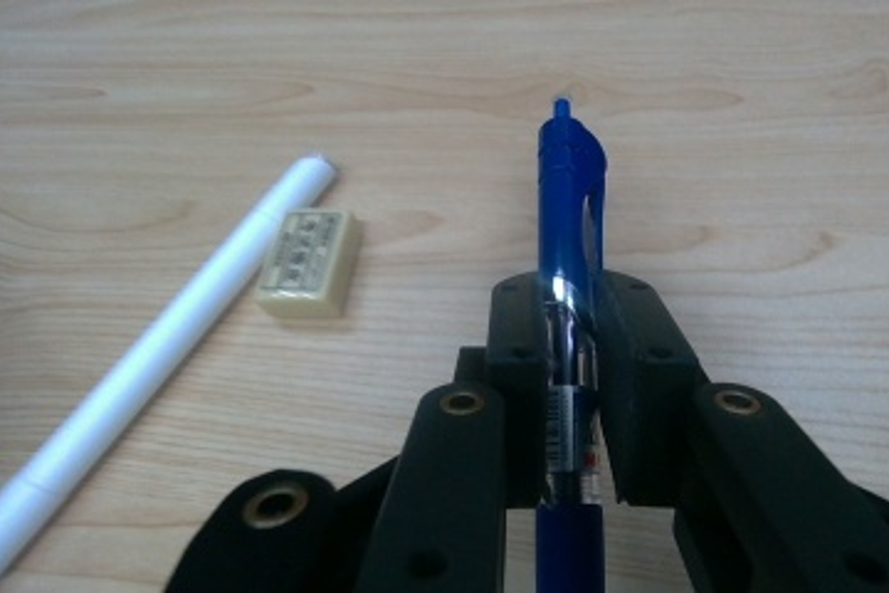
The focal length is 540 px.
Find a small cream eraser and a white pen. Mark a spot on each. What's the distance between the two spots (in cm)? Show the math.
Small cream eraser: at (309, 258), depth ≈ 15.6 cm
White pen: at (30, 497), depth ≈ 13.2 cm
Offset across the image ≈ 8.5 cm
Depth offset = 15.6 - 13.2 = 2.4 cm
Total distance = sqrt(offset across the image^2 + depth offset^2) = sqrt(8.5^2 + 2.4^2) = 8.8 cm
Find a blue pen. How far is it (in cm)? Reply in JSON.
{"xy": [571, 159], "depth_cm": 12.3}
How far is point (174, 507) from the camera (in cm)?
13.6
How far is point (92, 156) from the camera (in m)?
0.21
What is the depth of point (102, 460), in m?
0.14
